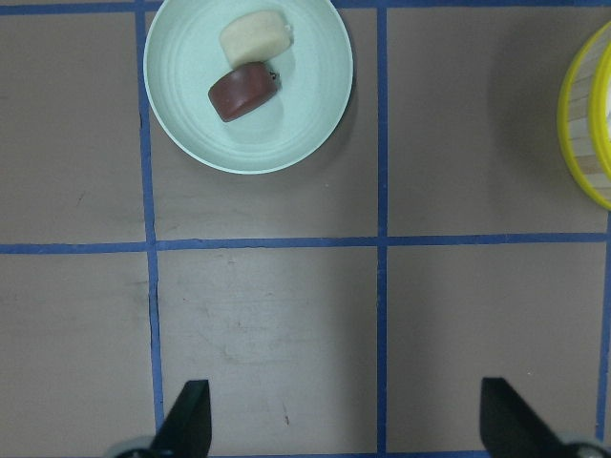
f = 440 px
Q1. how far forward along the tool axis is the pale green plate near [270, 138] relative to the finger tips
Measure in cm.
A1. 30.2

Q2. To center the gripper's aim on the pale green plate near [270, 138], which vertical direction in the camera picture?
A2. up

Q3. Sideways, where's the pale green plate near [270, 138] compared to the fingertips (cm)?
A3. 5.1 left

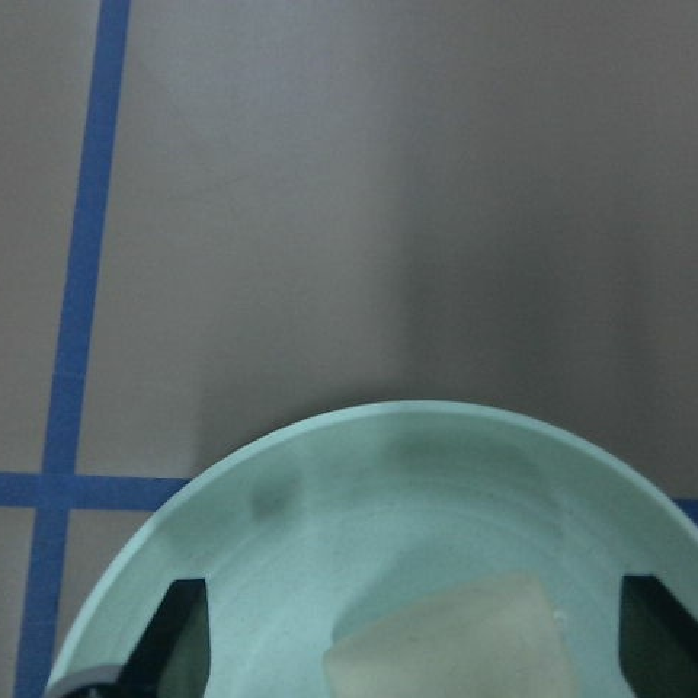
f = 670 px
Q4. how far forward along the tool axis is the pale green plate near [358, 509] relative to the finger tips
Measure in cm.
A4. 3.4

Q5. Sideways, where's the pale green plate near [358, 509] compared to the fingertips (cm)?
A5. 1.2 left

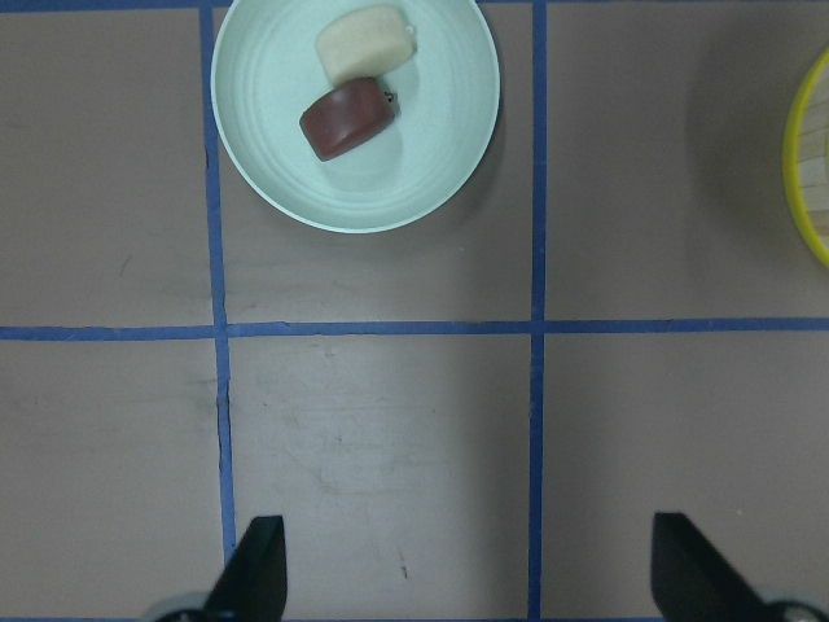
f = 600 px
Q6. how far forward along the tool axis is the pale green plate near [381, 187] relative to the finger tips
Measure in cm.
A6. 29.6

Q7. Sideways, where's the pale green plate near [381, 187] compared to the fingertips (cm)?
A7. 4.0 left

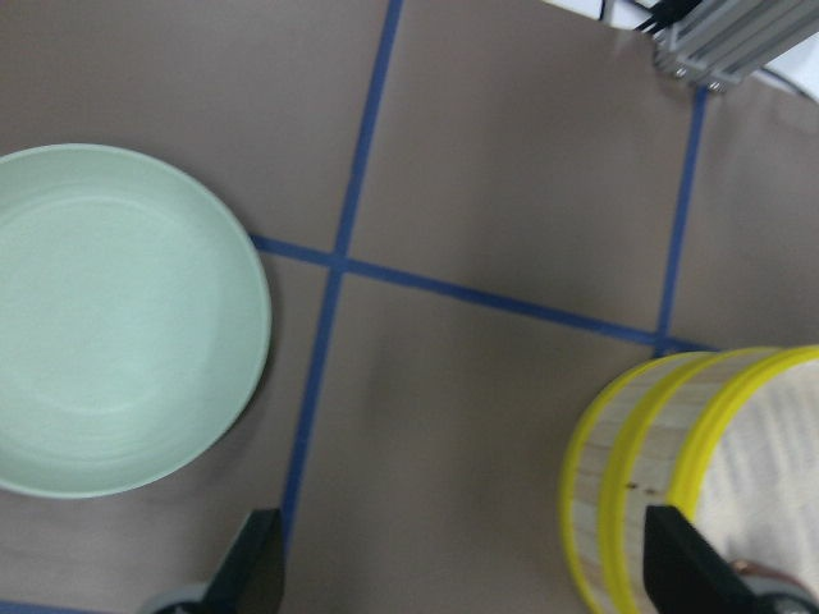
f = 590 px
Q8. how far forward along the tool axis is the pale green plate near [135, 297] relative to the finger tips
Measure in cm.
A8. 20.5

Q9. Sideways, where's the pale green plate near [135, 297] compared to the fingertips (cm)?
A9. 18.1 left

